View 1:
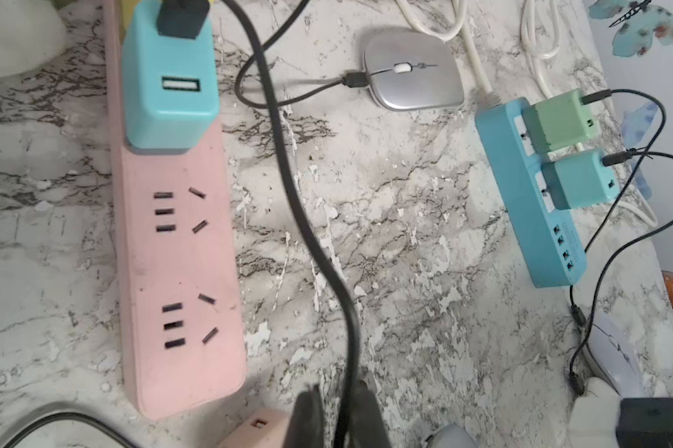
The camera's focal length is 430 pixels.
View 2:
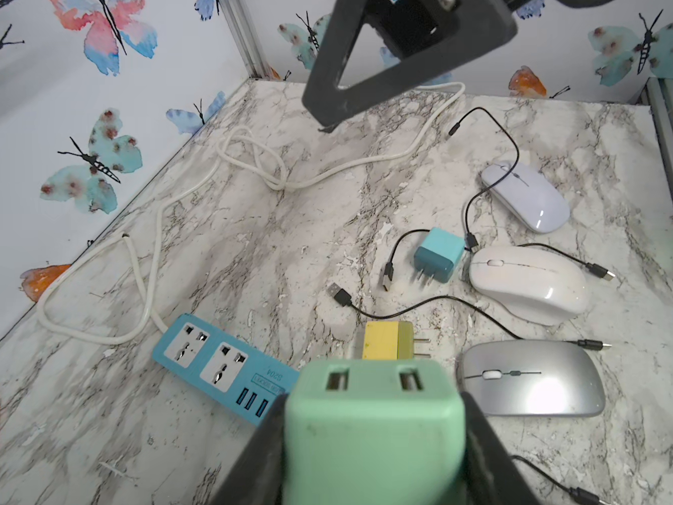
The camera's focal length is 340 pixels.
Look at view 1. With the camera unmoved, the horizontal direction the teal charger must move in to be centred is right.
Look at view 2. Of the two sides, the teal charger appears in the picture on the right.
